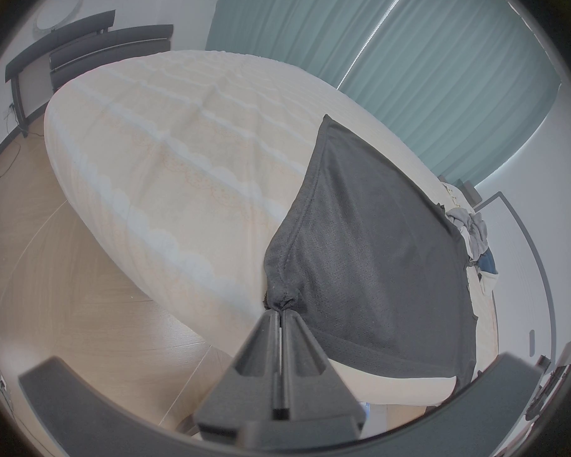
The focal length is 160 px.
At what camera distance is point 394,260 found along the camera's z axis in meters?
0.193

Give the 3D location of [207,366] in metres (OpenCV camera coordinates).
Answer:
(-0.215, 0.384, 0.337)

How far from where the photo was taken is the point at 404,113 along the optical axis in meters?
1.067

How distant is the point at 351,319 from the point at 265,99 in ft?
1.199

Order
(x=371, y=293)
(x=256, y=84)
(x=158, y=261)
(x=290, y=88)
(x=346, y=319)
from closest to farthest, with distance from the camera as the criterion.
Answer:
(x=158, y=261) → (x=346, y=319) → (x=371, y=293) → (x=256, y=84) → (x=290, y=88)

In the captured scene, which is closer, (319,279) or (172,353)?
(319,279)

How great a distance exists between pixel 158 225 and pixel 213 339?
9.1 centimetres

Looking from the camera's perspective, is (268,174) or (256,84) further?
(256,84)

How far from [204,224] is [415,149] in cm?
190.5

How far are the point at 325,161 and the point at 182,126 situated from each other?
18.9 centimetres

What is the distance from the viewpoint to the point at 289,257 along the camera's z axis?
0.414 feet

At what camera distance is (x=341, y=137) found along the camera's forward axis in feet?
0.992

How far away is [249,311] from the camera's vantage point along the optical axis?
9.8 cm

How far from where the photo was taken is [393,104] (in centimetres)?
106.2

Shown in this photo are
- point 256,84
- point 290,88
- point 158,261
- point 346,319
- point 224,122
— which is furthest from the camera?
point 290,88

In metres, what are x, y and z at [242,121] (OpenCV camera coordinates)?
(-0.056, -0.143, 0.189)

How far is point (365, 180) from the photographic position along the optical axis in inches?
10.12

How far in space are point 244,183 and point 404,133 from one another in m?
1.777

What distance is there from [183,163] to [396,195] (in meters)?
0.361

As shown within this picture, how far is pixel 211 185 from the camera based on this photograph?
0.409 feet

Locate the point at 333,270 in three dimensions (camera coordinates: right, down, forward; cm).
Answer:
(4.2, 3.7, 13.8)

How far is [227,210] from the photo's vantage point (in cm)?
12.0

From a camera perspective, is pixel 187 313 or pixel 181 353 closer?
pixel 187 313
